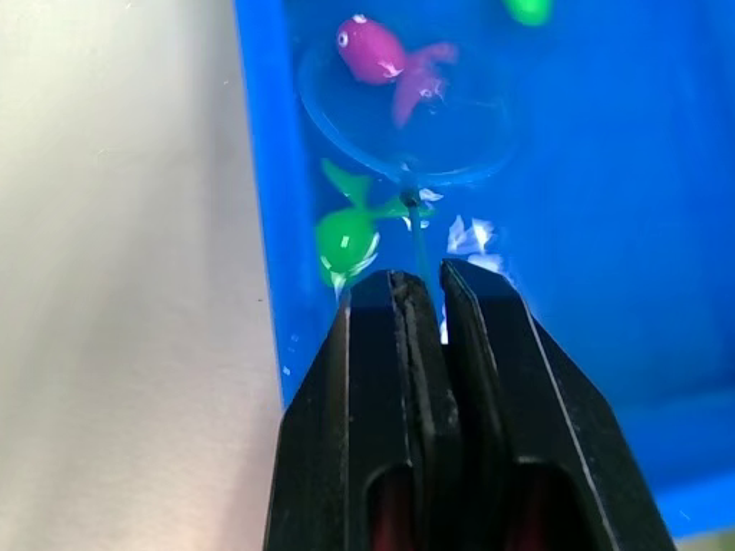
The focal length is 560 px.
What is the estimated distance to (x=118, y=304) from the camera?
18.0 centimetres

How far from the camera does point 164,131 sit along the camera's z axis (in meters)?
0.19

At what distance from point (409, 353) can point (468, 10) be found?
0.503 ft

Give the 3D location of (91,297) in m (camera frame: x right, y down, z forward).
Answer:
(-0.087, 0.007, 0.180)

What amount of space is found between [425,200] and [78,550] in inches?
5.62

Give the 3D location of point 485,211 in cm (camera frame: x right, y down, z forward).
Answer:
(3.7, -2.0, 17.5)

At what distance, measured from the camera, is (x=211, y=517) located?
0.17 metres

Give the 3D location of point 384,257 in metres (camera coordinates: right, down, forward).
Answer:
(0.005, -0.005, 0.165)

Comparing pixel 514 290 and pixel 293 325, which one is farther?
pixel 293 325

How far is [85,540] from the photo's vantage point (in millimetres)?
166

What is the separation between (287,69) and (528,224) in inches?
3.55

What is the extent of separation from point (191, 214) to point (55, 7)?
0.09 metres

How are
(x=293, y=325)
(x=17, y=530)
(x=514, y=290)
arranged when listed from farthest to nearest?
(x=17, y=530), (x=293, y=325), (x=514, y=290)

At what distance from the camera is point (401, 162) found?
17.2 centimetres

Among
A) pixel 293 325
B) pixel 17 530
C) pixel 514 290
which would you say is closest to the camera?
pixel 514 290

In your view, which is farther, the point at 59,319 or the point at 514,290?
the point at 59,319

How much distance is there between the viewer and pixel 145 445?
6.80 inches

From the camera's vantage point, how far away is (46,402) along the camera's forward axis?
17.3 centimetres

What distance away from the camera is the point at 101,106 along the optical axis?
0.624 ft

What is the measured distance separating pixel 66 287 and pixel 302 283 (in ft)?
0.35

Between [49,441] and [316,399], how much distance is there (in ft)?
0.47

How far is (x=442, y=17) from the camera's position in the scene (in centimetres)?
18.1

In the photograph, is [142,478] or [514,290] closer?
[514,290]
